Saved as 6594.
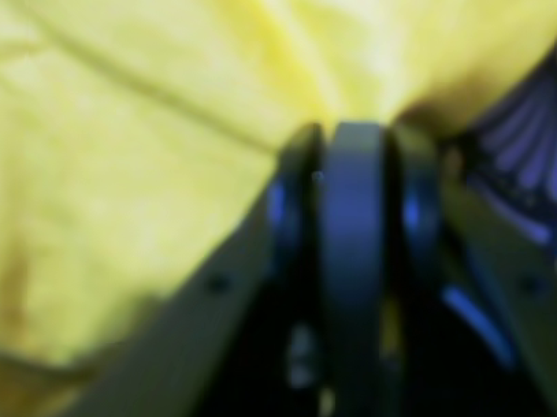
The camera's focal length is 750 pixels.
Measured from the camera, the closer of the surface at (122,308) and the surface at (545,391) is the surface at (545,391).
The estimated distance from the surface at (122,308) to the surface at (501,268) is 73 mm.
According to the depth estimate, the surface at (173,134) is 134 mm from the camera.
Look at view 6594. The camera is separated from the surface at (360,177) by 93 mm.
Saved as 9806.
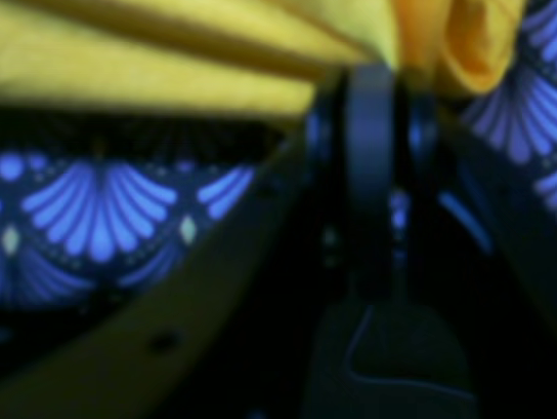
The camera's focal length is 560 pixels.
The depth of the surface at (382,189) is 93 mm.
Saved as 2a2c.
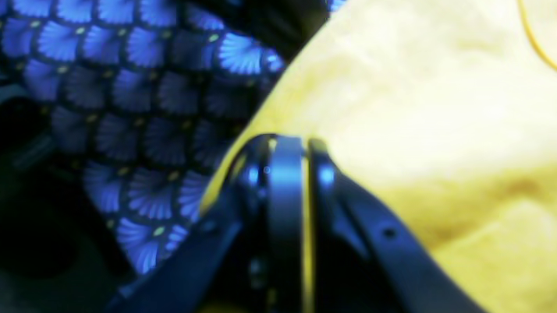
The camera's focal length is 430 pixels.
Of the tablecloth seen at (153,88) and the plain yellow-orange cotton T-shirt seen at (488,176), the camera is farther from the tablecloth.
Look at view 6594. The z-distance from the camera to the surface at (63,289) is 136 mm.
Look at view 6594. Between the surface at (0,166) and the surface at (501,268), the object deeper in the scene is the surface at (0,166).
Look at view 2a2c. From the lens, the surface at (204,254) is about 77 mm away.
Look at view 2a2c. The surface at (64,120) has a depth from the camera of 232 mm.
